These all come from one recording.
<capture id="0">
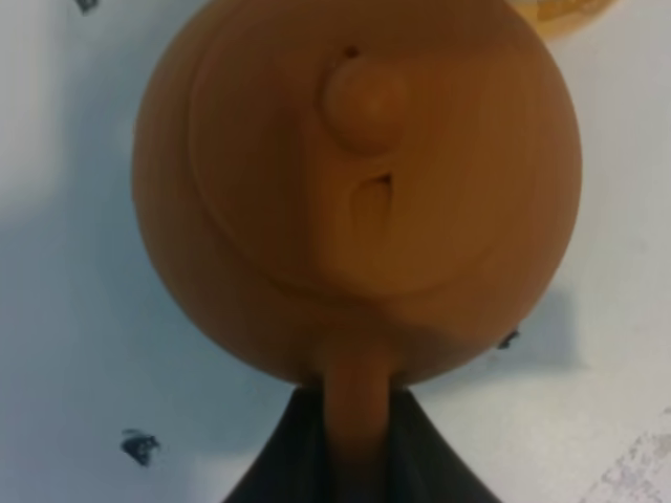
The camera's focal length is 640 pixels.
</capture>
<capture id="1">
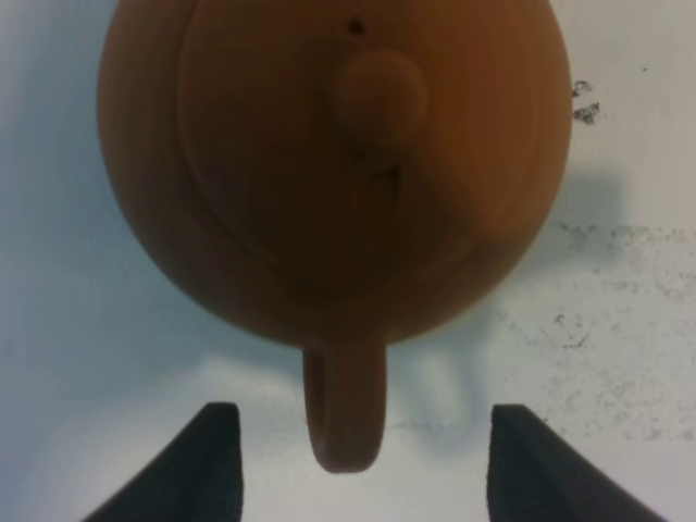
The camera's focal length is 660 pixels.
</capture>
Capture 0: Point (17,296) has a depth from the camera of 18.0 cm.
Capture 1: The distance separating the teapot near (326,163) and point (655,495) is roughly 15.9 cm.
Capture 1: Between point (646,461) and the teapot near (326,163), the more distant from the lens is point (646,461).
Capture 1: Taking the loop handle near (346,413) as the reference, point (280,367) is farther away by 5.9 cm.
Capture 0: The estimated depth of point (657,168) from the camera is 16.2 cm.
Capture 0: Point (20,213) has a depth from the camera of 17.9 cm.
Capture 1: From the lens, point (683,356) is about 19.4 cm away.
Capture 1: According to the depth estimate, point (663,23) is 17.6 cm from the camera.
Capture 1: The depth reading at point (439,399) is 18.8 cm.
